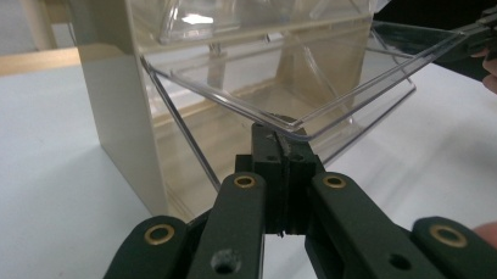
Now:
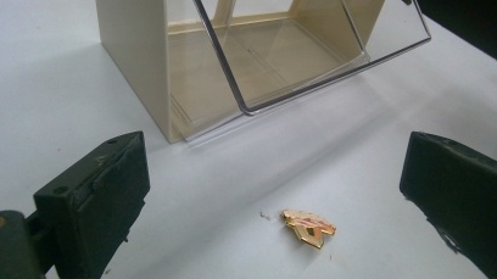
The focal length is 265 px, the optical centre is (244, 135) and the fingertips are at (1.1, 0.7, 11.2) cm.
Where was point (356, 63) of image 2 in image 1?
[348, 133]
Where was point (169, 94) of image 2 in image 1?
[167, 188]
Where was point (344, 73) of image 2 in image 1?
[341, 148]
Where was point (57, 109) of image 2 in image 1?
[59, 225]
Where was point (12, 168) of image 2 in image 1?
out of view
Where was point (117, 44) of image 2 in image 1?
[113, 142]
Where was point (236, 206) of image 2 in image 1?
out of view
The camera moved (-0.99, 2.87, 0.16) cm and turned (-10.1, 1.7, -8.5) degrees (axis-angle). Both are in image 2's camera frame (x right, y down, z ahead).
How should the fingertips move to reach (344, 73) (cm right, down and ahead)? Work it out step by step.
Same point in image 1: (341, 148)
Lens distortion: small
Corrected for the turn = (341, 148) rotated by (10.1, -1.7, 8.5) degrees = (333, 115)
Disparity in y = 115 - 73 = 42 px
Pixels from centre = 115 - 135 = -20 px
Depth = (focal length × move down - pixels from centre × move ahead) / disparity = (265 × 2.87 - (-20) × 0.16) / 42 = (760.55 - (-3.2)) / 42 = 763.75 / 42 = 18.2 cm
Right of the camera = (x - centre x) × depth / focal length = (344 - 244) × 18.2 / 265 = 6.9 cm
Down from the camera = (y - centre y) × depth / focal length = (73 - 135) × 18.2 / 265 = -4.3 cm
Offset = (right, down, depth) - fingertips = (6.9, -4.3, 18.2) - (1.1, 0.7, 11.2) = (5.8, -5.0, 7.0) cm
Between the fingers? no
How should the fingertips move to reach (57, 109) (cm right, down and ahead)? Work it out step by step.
Same point in image 1: (59, 225)
Lens distortion: small
Corrected for the turn = (59, 225) rotated by (10.1, -1.7, 8.5) degrees = (46, 149)
Disparity in y = 149 - 109 = 40 px
Pixels from centre = 149 - 135 = 14 px
Depth = (focal length × move down - pixels from centre × move ahead) / disparity = (265 × 2.87 - 14 × 0.16) / 40 = (760.55 - 2.24) / 40 = 758.31 / 40 = 19.0 cm
Right of the camera ≈ -13.6 cm
Down from the camera ≈ -2.0 cm
Offset = (right, down, depth) - fingertips = (-13.6, -2.0, 19.0) - (1.1, 0.7, 11.2) = (-14.7, -2.7, 7.8) cm
Between the fingers? no
